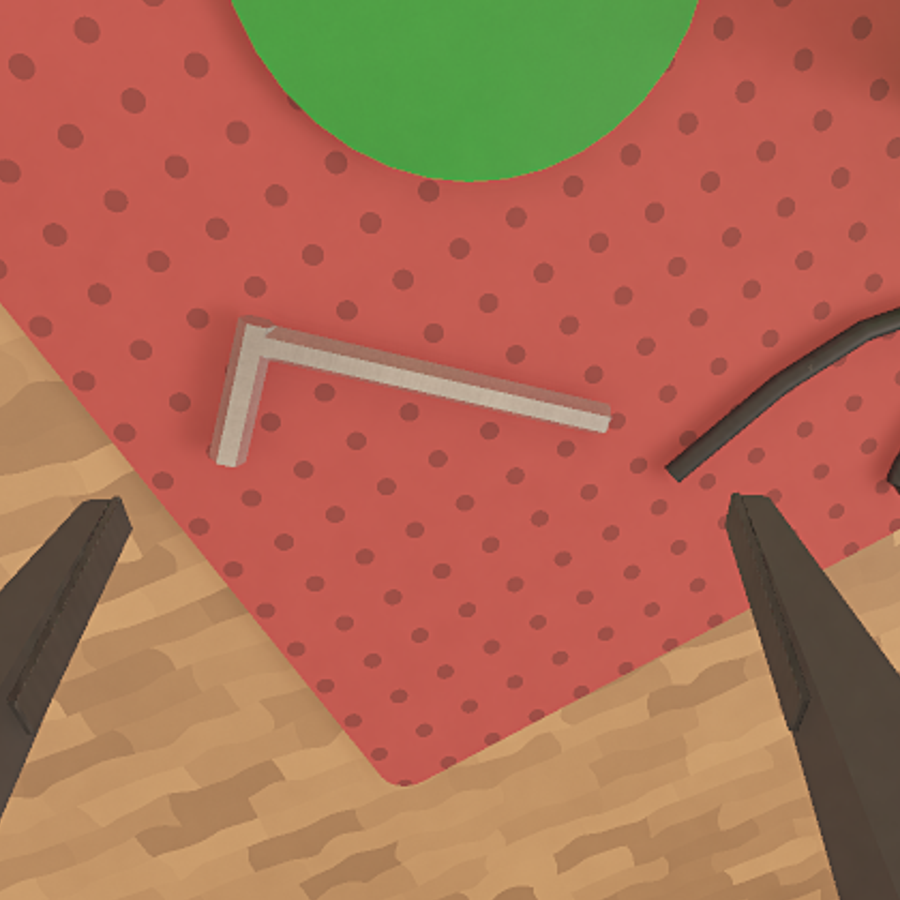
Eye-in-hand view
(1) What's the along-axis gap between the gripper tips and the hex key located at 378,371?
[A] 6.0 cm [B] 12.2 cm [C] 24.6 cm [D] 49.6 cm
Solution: A
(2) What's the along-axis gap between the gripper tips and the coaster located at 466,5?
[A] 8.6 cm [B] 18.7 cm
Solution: A
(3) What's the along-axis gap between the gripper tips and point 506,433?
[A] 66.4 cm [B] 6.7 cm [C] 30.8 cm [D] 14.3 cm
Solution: B
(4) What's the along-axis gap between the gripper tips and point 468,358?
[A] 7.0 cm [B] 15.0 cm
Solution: A
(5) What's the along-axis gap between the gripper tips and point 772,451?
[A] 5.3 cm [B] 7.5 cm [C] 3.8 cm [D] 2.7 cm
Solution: B
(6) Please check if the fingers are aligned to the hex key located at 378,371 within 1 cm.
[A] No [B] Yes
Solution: A
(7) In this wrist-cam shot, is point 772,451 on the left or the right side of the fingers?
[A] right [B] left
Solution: A
